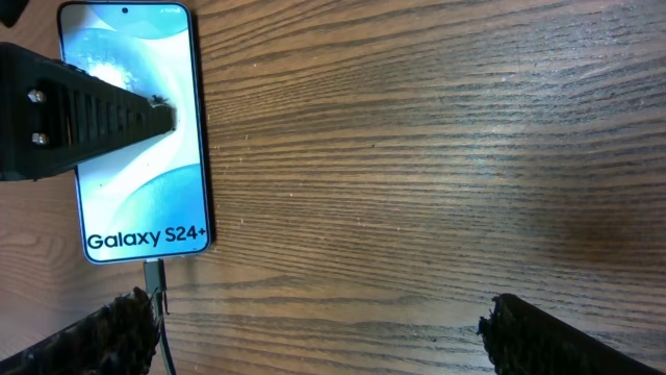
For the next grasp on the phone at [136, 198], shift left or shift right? left
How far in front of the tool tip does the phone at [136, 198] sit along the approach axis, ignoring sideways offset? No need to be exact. 5 in
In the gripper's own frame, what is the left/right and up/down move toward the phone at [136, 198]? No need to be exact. left by 5 in / down by 1 in
